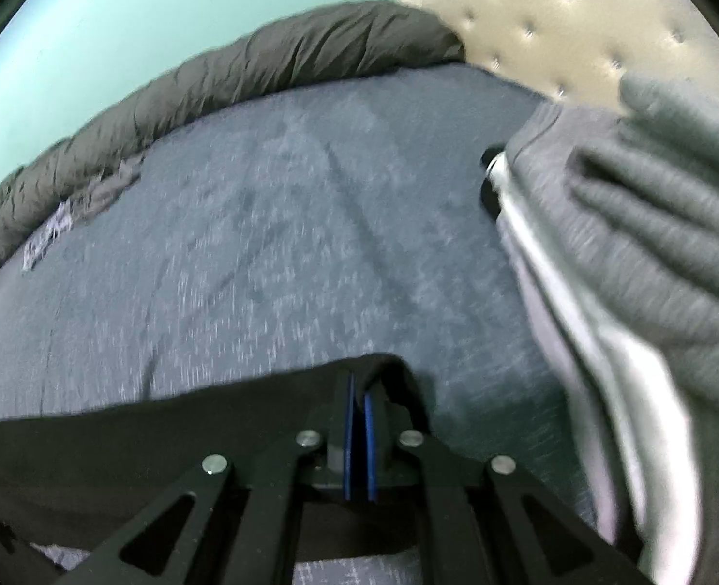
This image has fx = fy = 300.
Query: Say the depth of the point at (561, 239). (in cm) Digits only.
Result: 12.2
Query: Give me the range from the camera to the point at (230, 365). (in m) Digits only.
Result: 0.210
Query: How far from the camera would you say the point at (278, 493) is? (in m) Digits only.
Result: 0.056
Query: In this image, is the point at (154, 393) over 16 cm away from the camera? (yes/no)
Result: yes
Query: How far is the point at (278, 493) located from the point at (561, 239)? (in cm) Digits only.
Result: 15.6
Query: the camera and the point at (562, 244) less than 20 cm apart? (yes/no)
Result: yes
